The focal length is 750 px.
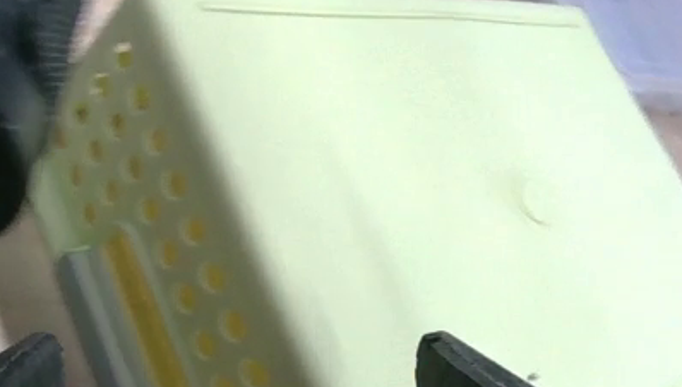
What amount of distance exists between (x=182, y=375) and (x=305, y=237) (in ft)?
0.181

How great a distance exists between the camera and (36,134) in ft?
0.361

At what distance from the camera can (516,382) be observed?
0.384 feet

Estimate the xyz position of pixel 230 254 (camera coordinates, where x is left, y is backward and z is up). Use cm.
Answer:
(3.0, -19.6, -1.6)

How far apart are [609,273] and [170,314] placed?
0.565 ft

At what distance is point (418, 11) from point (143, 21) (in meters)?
0.124

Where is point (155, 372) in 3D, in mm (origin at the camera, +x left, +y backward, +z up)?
(56, -215, -54)

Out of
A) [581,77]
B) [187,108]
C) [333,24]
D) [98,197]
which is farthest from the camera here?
[581,77]

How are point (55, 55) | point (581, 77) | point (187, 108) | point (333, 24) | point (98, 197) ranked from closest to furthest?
1. point (55, 55)
2. point (187, 108)
3. point (98, 197)
4. point (333, 24)
5. point (581, 77)

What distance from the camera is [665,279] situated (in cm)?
31.9

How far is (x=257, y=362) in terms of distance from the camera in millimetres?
192

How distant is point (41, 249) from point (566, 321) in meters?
0.180

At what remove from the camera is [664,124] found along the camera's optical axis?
63.8 centimetres

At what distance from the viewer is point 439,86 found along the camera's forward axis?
0.930ft

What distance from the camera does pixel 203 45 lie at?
0.214 meters

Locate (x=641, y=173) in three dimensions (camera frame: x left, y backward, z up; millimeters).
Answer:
(-132, -352, 8)

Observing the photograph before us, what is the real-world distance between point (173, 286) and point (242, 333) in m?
0.028

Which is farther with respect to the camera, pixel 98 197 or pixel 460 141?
pixel 460 141

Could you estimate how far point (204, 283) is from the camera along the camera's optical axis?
0.202m

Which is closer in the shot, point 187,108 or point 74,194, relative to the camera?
point 187,108

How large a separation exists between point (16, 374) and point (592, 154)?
27.3cm

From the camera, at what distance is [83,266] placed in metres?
0.231
